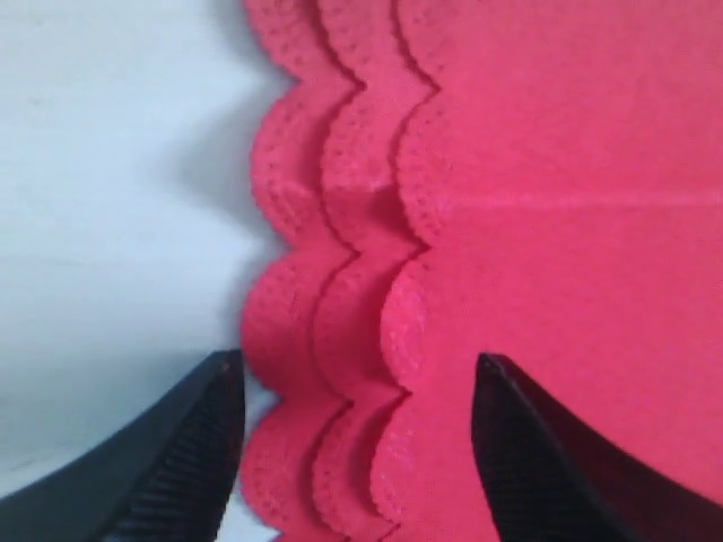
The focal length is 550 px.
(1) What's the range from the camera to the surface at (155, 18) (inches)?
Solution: 4
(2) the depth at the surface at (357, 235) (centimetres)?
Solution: 12
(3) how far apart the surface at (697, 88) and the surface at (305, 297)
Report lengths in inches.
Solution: 4
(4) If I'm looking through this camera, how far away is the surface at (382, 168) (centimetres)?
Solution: 12
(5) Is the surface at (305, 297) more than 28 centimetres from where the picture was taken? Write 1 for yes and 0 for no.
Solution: 0
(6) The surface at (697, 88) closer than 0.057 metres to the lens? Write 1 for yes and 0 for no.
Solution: 0
